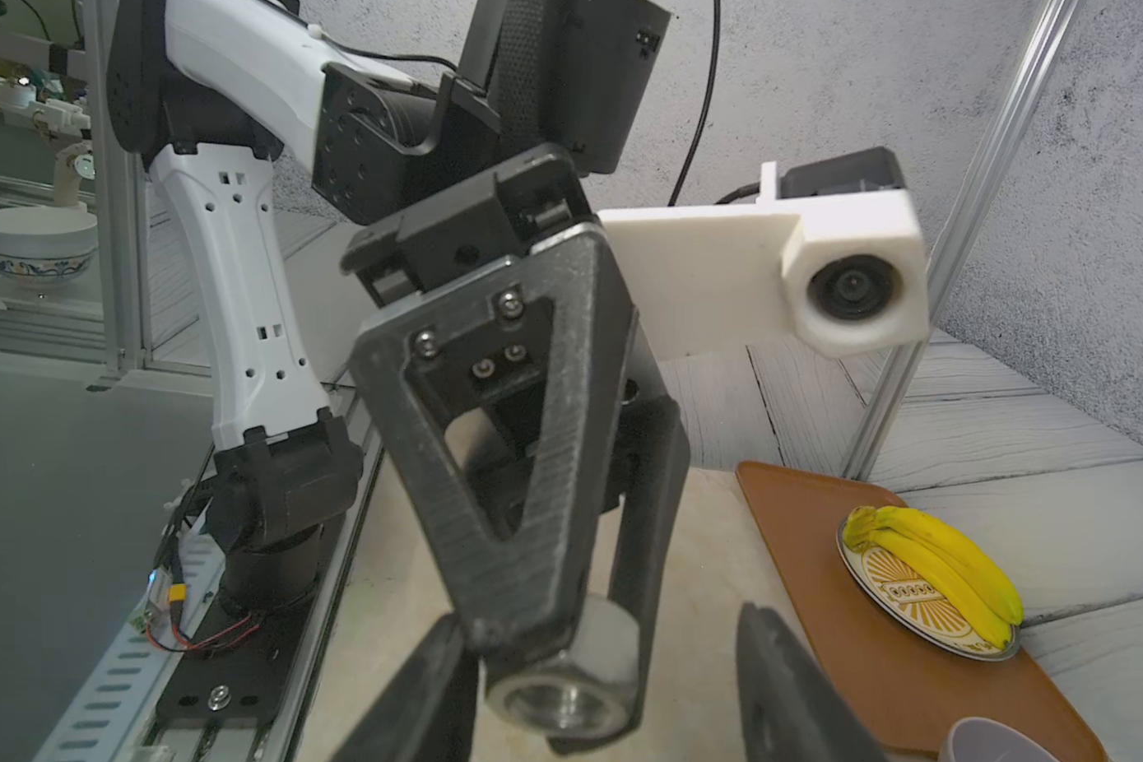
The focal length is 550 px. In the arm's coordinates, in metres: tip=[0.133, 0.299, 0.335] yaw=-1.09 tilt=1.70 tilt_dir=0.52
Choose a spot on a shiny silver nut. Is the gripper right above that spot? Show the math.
Shiny silver nut: at (567, 684)
Where the gripper would land: (614, 621)
Gap right in the picture ≈ -0.007 m
Gap up in the picture ≈ -0.011 m
Picture right, in the arm's axes = (cos(yaw), sin(yaw)) = (cos(-1.09), sin(-1.09)) = (0.462, -0.887)
Picture up, in the arm's axes = (-sin(yaw), cos(yaw)) = (0.887, 0.462)
Move = gap right × picture right + gap up × picture up = -0.007 × (0.462, -0.887) + (-0.011) × (0.887, 0.462) = (-0.013, 0.001) m
Target = tip + move = (0.133, 0.299) + (-0.013, 0.001) = (0.120, 0.300) m
Distance to move = √((-0.013)² + 0.001²) = 0.013 m
Lined up (within 0.02 m)? 0.013 < 0.02, so yes
